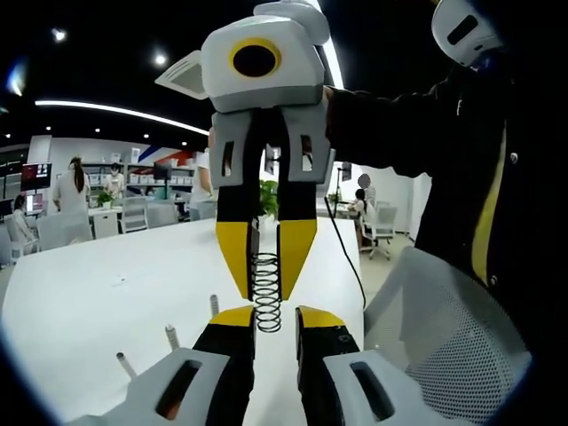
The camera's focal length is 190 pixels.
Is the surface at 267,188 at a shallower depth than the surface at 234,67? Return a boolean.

False

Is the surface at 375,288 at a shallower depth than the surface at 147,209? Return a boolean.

True

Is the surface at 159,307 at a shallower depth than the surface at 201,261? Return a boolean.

True

